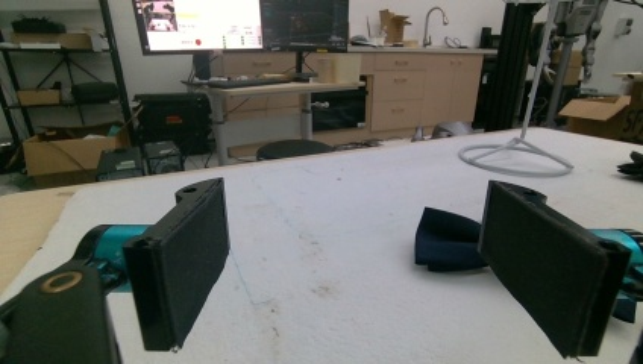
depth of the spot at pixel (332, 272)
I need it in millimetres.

The camera is 214 mm from the spot at pixel (332, 272).

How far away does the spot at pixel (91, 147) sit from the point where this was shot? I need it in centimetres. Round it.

It's roughly 202 cm from the lens.

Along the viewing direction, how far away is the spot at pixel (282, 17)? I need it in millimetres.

The camera is 1828 mm from the spot at pixel (282, 17).

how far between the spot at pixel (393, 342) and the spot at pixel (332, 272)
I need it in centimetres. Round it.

roughly 6 cm

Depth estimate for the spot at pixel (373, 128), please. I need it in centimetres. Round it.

308 cm.

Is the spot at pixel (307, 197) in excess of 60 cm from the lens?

no

